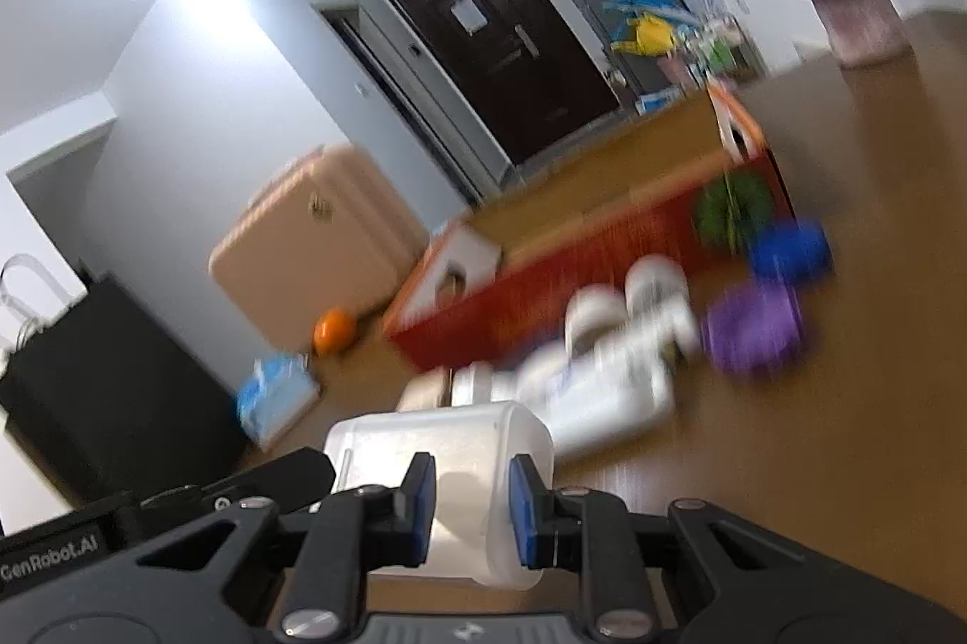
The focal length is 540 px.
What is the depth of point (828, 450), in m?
0.181
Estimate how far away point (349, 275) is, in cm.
73.9
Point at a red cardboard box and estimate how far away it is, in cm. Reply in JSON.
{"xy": [714, 191], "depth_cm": 29.5}
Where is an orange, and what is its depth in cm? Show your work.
Location: (335, 330)
Edges: (335, 308), (335, 353)
Apparent size = 353 - 308 = 45 px
True size ≈ 6.3 cm
Depth = focal length × true size / apparent size = 540 × 6.3 / 45 = 75.6 cm
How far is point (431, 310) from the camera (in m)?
0.404
